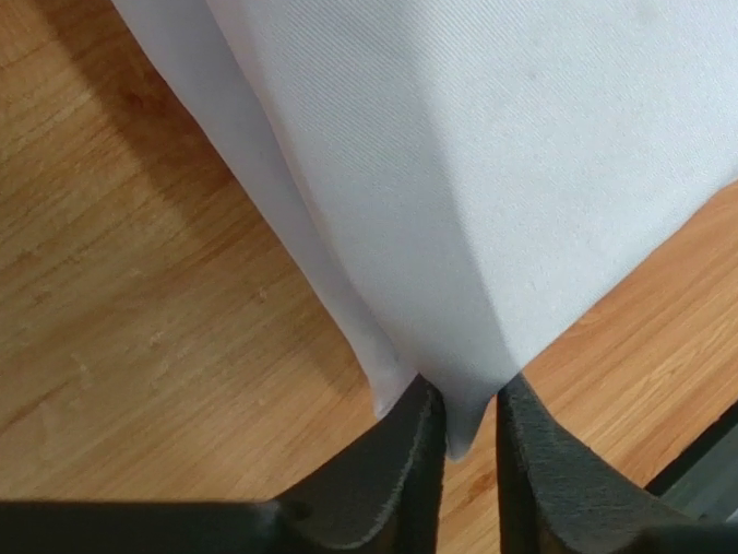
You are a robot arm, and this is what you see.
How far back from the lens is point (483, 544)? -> 26.5 centimeters.
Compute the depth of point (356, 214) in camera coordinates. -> 12.1 centimeters.
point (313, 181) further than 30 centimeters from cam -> No.
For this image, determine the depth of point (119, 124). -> 11.6 centimeters.
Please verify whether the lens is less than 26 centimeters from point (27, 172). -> Yes.
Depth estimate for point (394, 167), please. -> 11.7 centimeters.
